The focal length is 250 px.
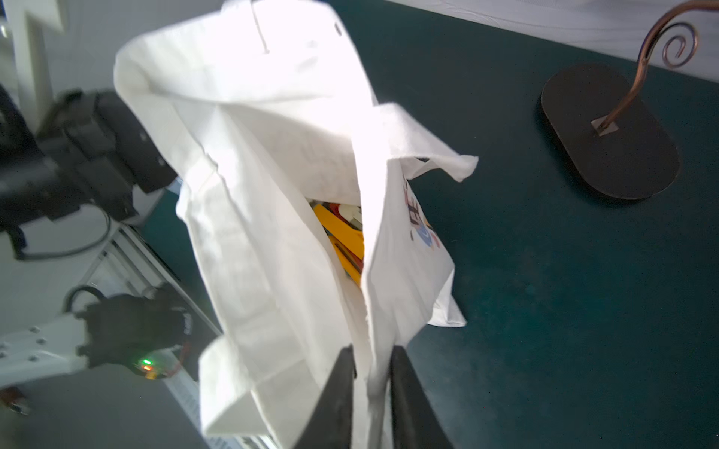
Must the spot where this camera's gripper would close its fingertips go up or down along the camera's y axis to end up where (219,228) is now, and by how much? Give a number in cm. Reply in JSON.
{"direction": "up", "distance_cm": 4.5}

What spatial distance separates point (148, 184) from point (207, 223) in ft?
0.195

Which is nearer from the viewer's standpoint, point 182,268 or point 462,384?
point 462,384

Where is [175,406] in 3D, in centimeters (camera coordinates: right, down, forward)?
(-34.0, 31.2, 45.3)

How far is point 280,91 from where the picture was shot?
177mm

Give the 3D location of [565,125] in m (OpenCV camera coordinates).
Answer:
(0.307, -0.135, 0.384)

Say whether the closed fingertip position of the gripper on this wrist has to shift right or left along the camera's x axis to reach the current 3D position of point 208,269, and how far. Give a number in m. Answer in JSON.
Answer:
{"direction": "left", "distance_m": 0.123}

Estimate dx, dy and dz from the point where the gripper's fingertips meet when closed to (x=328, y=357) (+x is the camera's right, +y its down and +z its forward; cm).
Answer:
(-2.7, 4.6, 9.6)

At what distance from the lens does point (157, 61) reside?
0.174 m

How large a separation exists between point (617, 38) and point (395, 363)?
23.80 inches

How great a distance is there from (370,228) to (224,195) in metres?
0.153

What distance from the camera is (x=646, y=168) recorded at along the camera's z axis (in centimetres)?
34.3

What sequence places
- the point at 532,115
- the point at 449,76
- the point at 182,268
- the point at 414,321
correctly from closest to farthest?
the point at 414,321
the point at 532,115
the point at 449,76
the point at 182,268

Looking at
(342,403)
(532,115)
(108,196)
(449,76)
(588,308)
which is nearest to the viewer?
(342,403)

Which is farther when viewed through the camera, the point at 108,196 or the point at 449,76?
the point at 449,76

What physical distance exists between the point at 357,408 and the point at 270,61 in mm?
183

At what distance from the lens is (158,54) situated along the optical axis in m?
0.171

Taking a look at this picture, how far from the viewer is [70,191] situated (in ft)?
0.596

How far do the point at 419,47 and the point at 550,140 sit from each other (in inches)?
11.95

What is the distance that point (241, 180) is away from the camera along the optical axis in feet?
0.647

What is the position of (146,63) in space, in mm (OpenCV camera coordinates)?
(-150, -101, 173)

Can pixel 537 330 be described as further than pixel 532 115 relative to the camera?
No

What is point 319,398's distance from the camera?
0.236 feet

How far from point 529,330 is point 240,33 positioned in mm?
433

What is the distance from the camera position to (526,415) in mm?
322

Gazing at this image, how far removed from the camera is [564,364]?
325mm

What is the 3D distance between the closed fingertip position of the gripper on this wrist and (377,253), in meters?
0.040
